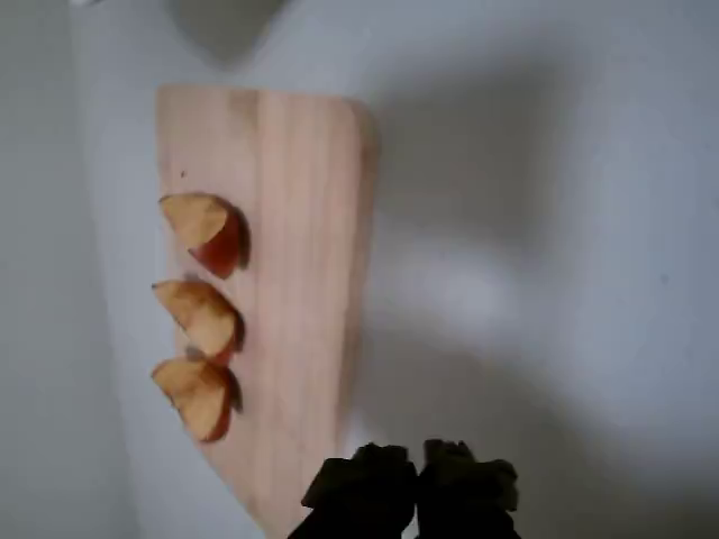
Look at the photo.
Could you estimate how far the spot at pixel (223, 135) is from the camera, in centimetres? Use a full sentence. Relative to the camera, the spot at pixel (223, 135) sits at a depth of 16.9 cm.
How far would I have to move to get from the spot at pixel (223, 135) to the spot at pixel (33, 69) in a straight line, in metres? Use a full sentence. The spot at pixel (33, 69) lies at a distance from the spot at pixel (223, 135) of about 0.335 m.
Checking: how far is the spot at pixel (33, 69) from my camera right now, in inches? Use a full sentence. The camera is separated from the spot at pixel (33, 69) by 14.3 in.
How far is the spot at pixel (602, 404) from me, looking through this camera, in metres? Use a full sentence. In camera coordinates, the spot at pixel (602, 404) has a depth of 0.104 m.
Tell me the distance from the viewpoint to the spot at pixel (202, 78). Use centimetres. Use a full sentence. The camera sees the spot at pixel (202, 78) at a depth of 20.3 cm.
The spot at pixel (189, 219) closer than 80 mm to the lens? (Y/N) N.
